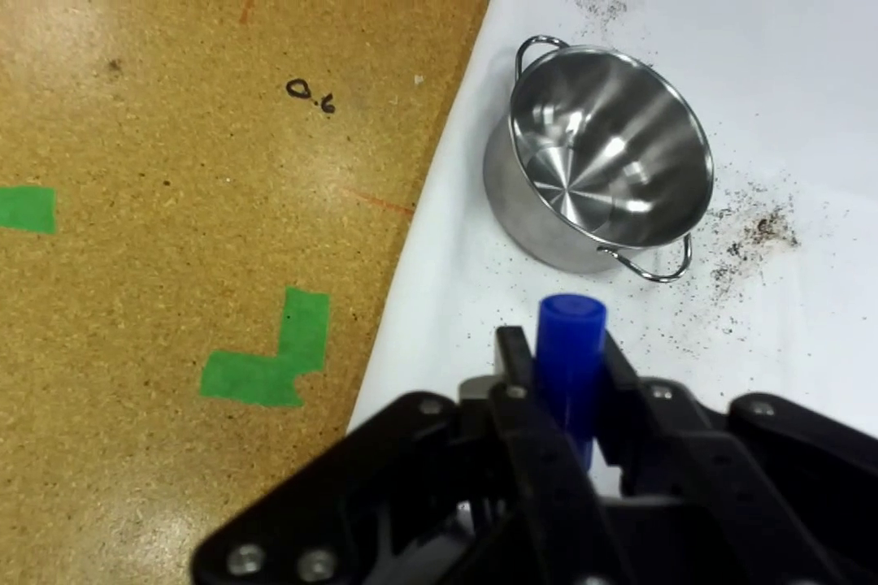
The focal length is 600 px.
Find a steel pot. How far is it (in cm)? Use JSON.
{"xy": [599, 161], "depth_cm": 35.7}
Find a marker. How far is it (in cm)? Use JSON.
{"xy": [570, 327], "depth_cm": 13.6}
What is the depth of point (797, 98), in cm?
44.6
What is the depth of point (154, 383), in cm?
26.0
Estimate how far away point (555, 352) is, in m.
0.14
